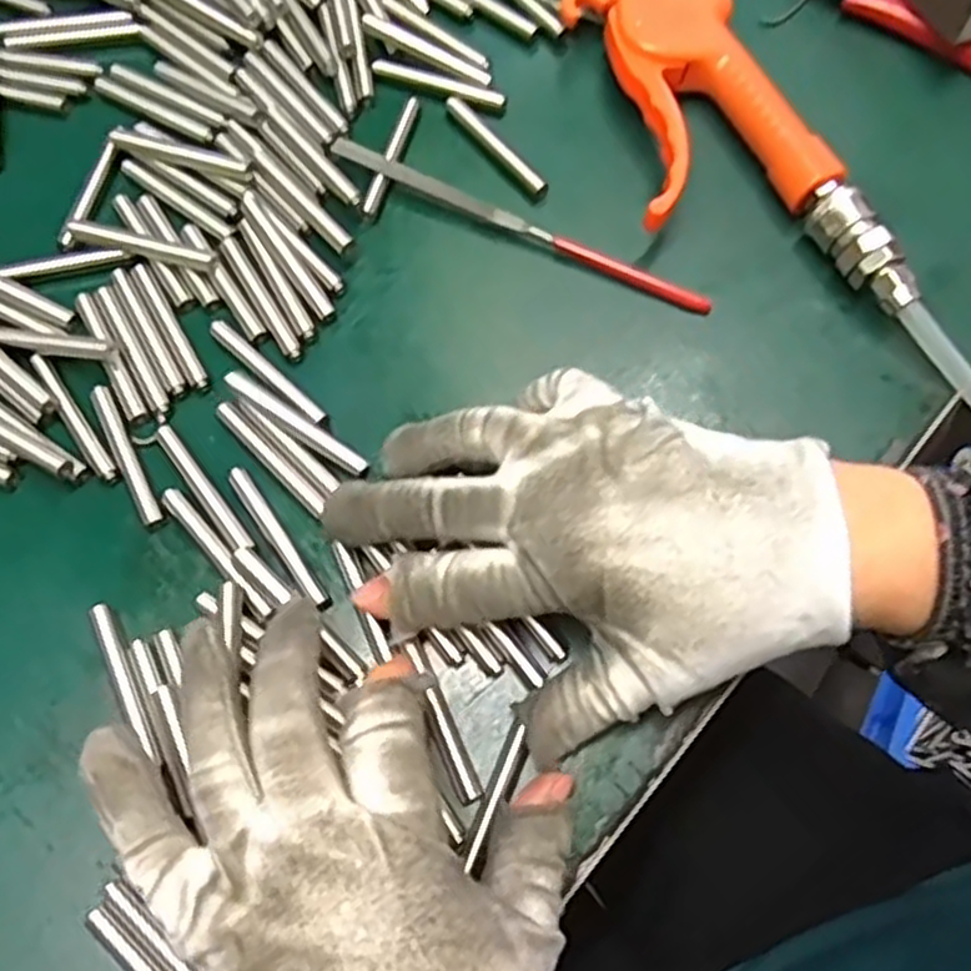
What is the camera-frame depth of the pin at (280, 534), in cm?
30.8
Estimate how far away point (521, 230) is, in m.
0.348
